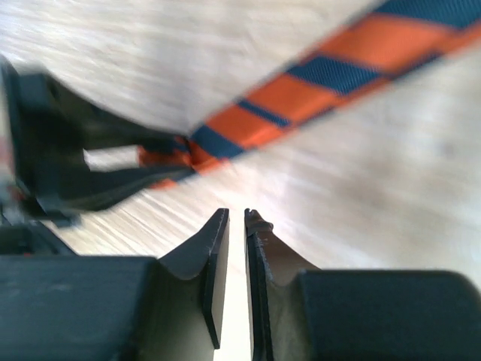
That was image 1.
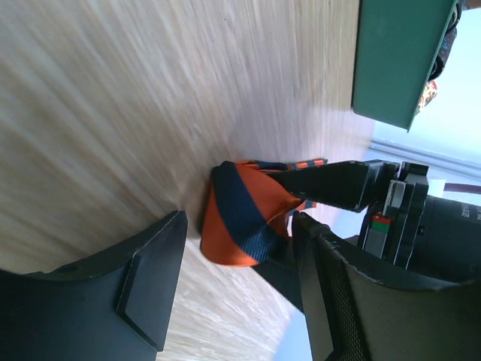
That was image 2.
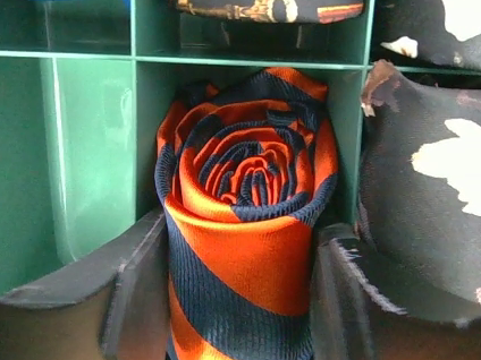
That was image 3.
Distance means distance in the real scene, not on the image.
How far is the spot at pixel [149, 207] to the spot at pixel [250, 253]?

Around 3.9 centimetres.

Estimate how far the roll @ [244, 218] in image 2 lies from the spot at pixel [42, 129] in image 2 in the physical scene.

Around 9.5 centimetres.

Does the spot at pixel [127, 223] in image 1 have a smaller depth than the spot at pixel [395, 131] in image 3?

No.

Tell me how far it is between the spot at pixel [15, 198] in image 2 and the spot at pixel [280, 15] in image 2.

Around 16.2 centimetres.

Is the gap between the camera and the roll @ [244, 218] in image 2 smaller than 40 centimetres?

Yes.

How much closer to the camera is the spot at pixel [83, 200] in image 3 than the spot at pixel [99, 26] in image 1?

10.6 centimetres.

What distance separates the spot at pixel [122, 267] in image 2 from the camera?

Around 7.4 centimetres.

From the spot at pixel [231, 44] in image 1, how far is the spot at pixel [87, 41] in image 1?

Around 19.7 centimetres.

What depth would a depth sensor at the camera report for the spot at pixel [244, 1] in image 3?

Around 9.4 centimetres.

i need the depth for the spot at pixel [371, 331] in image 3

Around 7.0 centimetres.

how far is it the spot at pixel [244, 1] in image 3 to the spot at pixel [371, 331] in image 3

Around 6.9 centimetres.

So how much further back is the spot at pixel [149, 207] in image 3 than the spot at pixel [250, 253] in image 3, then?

Around 2.4 centimetres.

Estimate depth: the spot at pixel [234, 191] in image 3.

Around 11.6 centimetres.

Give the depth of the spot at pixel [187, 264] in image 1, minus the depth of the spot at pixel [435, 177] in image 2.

-67.9 centimetres.

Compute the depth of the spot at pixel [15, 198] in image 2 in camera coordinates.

Around 8.2 centimetres.

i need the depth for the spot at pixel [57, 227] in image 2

Around 9.5 centimetres.

